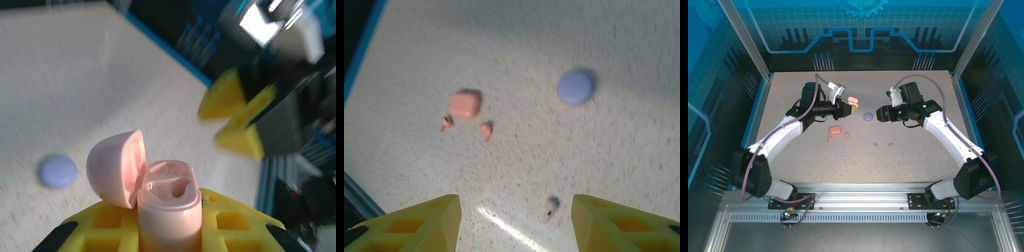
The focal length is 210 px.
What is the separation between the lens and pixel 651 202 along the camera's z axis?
233mm

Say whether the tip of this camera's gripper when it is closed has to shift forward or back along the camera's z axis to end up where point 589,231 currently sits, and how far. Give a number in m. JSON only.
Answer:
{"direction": "back", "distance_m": 0.020}

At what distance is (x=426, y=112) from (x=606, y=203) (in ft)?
1.325

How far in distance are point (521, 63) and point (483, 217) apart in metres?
0.255

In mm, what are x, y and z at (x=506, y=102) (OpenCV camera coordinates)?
(-10, -43, 339)

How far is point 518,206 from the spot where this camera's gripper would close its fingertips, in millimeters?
222

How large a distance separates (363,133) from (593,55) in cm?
54.0

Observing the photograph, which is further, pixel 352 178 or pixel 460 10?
pixel 352 178

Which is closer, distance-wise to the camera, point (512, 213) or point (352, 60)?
point (512, 213)

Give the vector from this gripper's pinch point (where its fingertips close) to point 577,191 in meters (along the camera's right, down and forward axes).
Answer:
(0.084, 0.049, 0.176)

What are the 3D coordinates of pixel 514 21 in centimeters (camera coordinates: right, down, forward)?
(0.4, -18.7, 36.0)

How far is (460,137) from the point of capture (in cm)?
36.9

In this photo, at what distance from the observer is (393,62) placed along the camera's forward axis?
498mm

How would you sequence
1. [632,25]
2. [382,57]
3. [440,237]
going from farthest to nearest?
[382,57] → [632,25] → [440,237]

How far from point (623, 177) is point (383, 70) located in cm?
56.8

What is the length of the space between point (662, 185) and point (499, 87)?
26.4cm

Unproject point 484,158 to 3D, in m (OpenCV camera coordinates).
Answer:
(-0.046, 0.050, 0.339)

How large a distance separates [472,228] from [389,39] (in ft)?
1.645

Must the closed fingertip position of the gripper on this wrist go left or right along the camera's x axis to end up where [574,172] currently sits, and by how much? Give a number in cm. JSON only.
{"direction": "right", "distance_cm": 8.2}

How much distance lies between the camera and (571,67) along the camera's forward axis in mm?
301

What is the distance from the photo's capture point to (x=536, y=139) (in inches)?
12.06

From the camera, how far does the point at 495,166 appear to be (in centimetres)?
32.7

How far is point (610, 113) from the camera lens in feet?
0.877

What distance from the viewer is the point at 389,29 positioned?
53.2 centimetres

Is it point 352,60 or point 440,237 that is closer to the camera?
point 440,237

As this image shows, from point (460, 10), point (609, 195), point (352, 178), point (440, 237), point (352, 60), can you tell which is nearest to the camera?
point (440, 237)

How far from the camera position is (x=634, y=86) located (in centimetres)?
26.0
